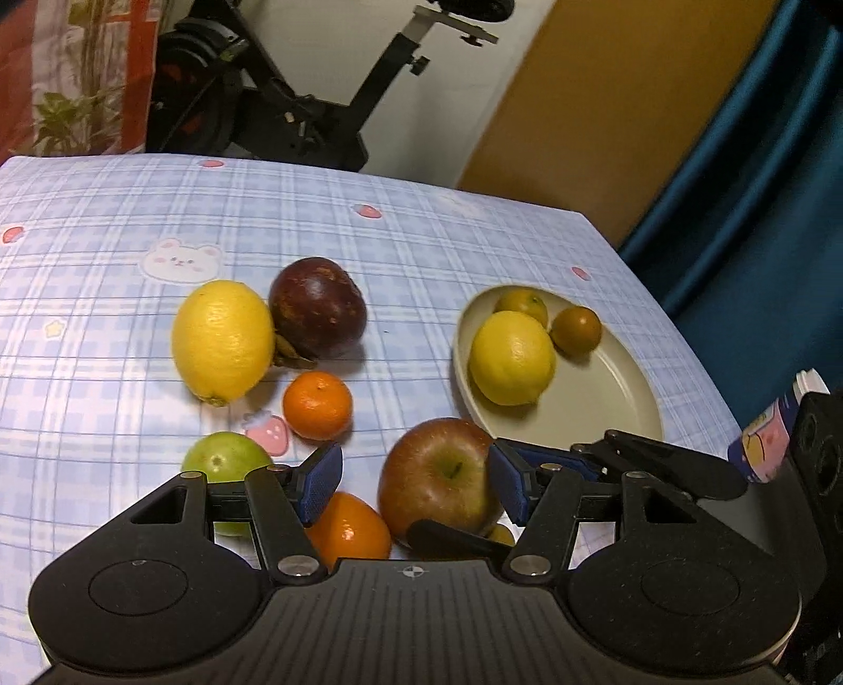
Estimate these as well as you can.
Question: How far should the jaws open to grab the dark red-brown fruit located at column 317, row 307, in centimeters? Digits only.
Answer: 5.7

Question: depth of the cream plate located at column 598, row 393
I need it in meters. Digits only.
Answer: 0.299

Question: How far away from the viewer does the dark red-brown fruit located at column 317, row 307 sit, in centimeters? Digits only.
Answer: 19.4

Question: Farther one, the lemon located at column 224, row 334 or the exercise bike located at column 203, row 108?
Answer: exercise bike

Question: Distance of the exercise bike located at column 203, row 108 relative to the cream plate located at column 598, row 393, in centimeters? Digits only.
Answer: 111.5

